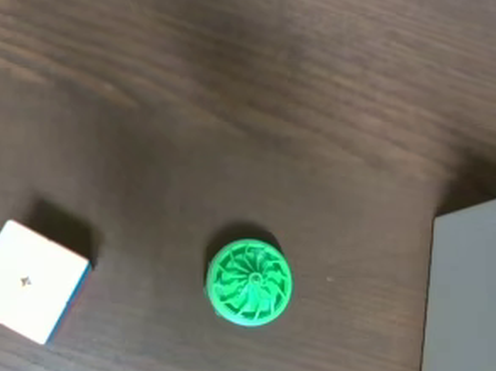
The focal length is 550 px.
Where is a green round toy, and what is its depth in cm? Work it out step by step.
Location: (249, 276)
Edges: (249, 239), (249, 326)
Size in the image = 326 − 239 = 87 px
Physical size ≈ 5.1 cm
Depth = focal length × physical size ÷ size in the image = 550 × 5.1 ÷ 87 = 32.2 cm
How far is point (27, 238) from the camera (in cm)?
29.4
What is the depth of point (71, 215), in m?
0.350
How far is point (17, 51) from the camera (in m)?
0.366
